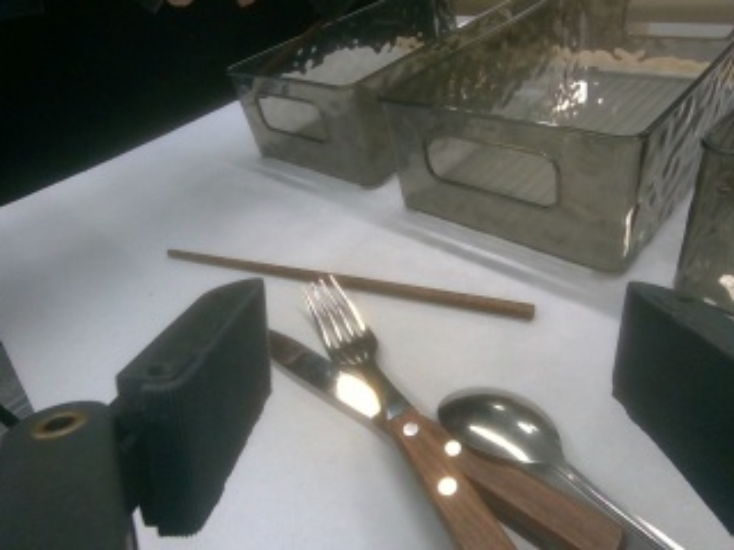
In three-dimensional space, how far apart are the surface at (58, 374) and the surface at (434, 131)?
Measured point to point, the surface at (58, 374) and the surface at (434, 131) are 9.7 in apart.

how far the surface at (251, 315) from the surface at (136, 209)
Between the surface at (251, 315) and the surface at (136, 209), the distance is 15.1 in.

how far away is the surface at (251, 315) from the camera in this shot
The camera's distance to the surface at (251, 315) comes out to 3.4 in.

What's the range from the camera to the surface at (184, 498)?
The surface at (184, 498) sits 2.7 in from the camera.

